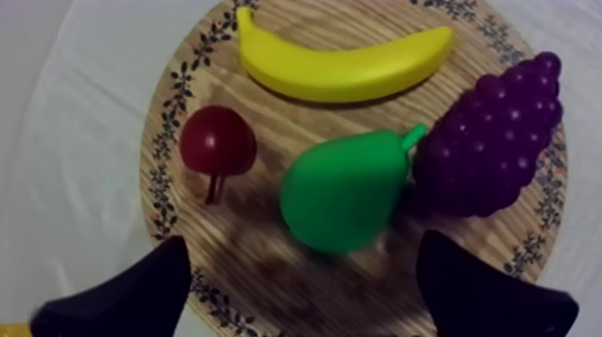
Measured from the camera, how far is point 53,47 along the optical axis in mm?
329

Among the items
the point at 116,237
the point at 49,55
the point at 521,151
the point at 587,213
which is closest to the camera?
the point at 521,151

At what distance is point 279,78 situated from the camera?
8.66 inches

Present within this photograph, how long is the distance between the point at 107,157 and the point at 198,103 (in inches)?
4.76

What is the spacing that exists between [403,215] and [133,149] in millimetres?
239

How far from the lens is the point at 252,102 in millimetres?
260

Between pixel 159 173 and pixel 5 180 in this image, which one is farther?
pixel 5 180

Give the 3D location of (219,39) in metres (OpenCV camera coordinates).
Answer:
(-0.066, -0.107, 0.262)

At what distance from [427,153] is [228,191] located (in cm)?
15.0

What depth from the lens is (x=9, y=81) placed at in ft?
0.98

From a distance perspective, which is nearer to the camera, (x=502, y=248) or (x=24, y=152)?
(x=502, y=248)

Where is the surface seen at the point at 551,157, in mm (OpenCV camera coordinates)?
(177, -10, 198)

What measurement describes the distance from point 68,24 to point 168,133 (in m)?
0.24

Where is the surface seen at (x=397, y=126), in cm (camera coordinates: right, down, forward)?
(6.8, -3.1, 23.5)

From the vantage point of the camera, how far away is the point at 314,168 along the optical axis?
0.19m

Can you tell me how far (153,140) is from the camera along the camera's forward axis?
0.27 m

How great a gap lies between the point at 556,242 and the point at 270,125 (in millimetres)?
237

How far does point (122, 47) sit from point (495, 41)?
33.5 centimetres

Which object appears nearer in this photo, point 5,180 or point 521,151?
point 521,151

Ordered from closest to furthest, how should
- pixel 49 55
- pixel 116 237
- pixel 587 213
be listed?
1. pixel 587 213
2. pixel 116 237
3. pixel 49 55

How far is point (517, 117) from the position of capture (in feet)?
0.54

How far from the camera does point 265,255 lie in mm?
255

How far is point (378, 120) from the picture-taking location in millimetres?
239
